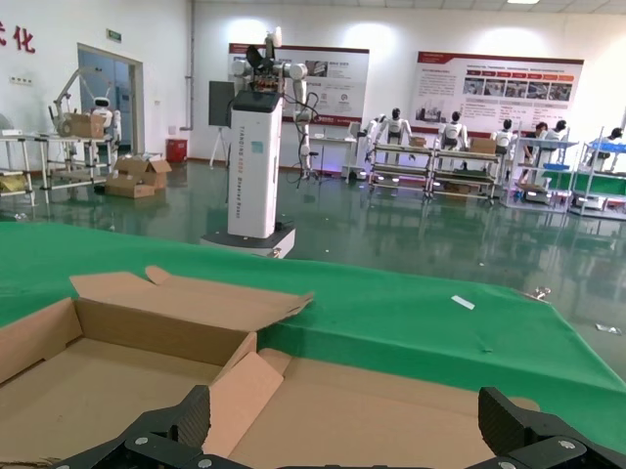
If you measured from the camera, would the spot at pixel (330, 212) or the spot at pixel (133, 223) be closer? spot at pixel (133, 223)
If you measured from the camera, would the spot at pixel (466, 188) or the spot at pixel (603, 174) be closer? spot at pixel (603, 174)
If you measured from the camera, would the spot at pixel (349, 90) or the spot at pixel (512, 258) be closer? spot at pixel (512, 258)
